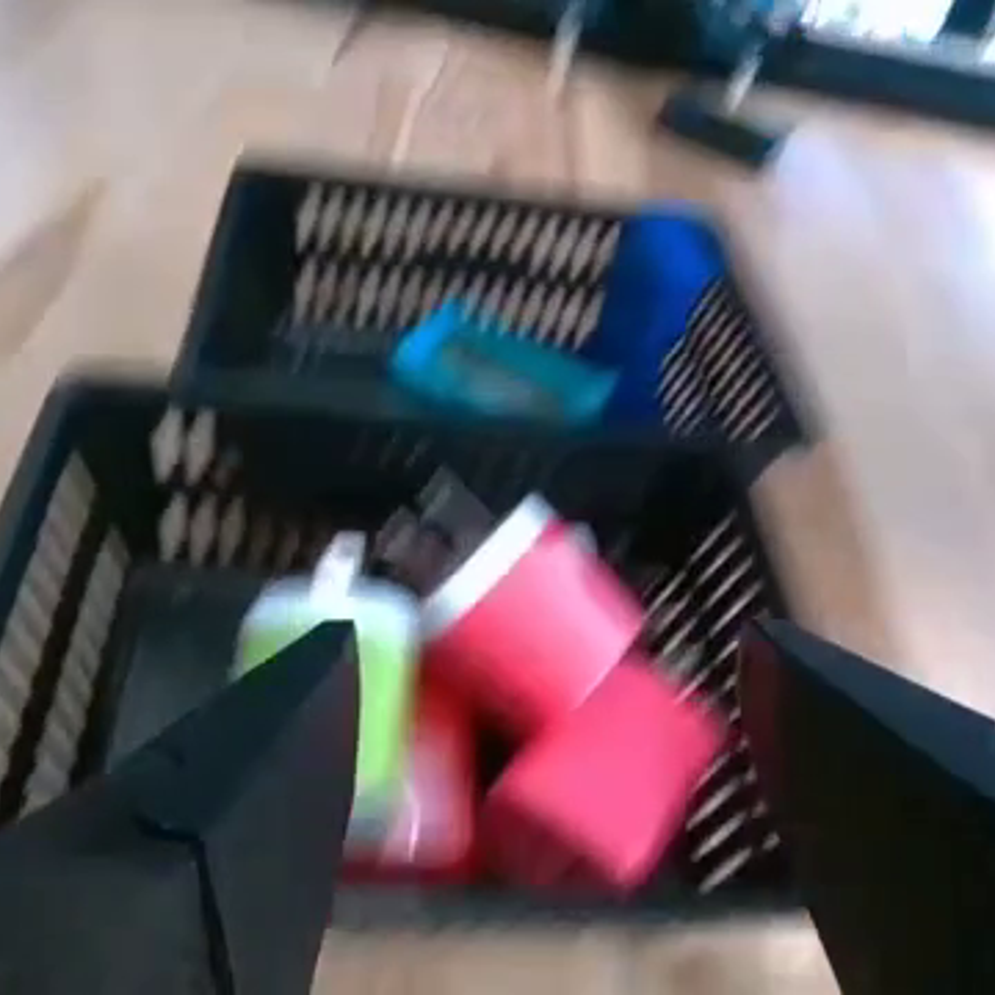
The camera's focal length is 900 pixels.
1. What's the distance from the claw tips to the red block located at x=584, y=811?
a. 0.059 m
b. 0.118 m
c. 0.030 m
a
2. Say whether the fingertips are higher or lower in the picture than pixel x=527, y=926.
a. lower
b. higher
b
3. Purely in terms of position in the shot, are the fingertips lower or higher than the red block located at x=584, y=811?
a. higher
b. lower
a
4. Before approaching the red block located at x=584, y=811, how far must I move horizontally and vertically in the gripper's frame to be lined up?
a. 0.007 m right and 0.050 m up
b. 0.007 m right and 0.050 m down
b
